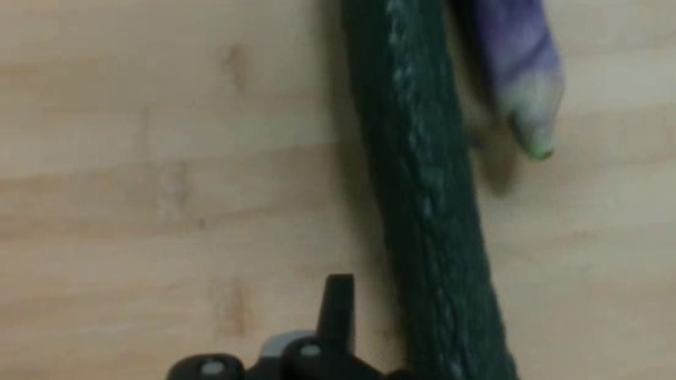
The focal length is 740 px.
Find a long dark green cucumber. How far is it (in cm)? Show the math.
Pixel: (416, 139)
Edges: (366, 152), (466, 133)
Size in pixels = √((466 - 366)² + (152 - 133)²) = 102 px
Physical size ≈ 3.8 cm
Depth = focal length × physical size / size in pixels = 740 × 3.8 / 102 = 27.6 cm
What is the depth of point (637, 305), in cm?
28.4
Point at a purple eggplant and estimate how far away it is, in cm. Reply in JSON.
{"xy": [490, 6], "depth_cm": 27.7}
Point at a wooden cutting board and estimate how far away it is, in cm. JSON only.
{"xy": [147, 115], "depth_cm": 29.5}
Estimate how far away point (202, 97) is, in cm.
29.7
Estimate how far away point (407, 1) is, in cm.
27.4
